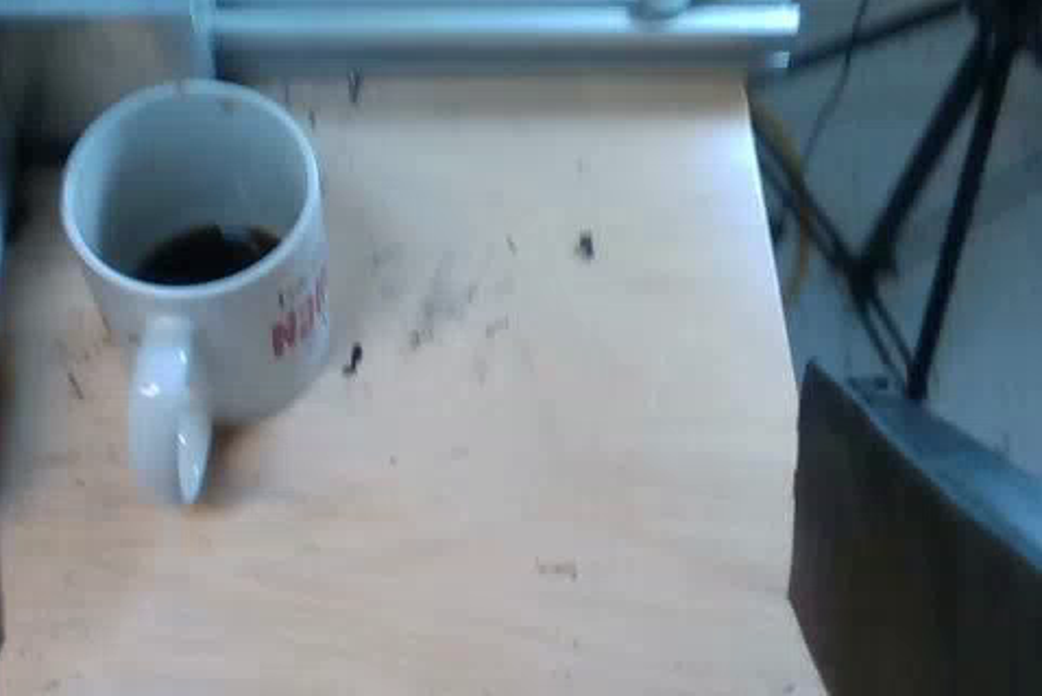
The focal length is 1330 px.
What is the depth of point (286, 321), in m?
0.439
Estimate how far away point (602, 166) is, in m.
0.542
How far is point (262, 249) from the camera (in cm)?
49.3
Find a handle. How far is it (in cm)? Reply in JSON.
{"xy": [168, 400], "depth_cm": 40.0}
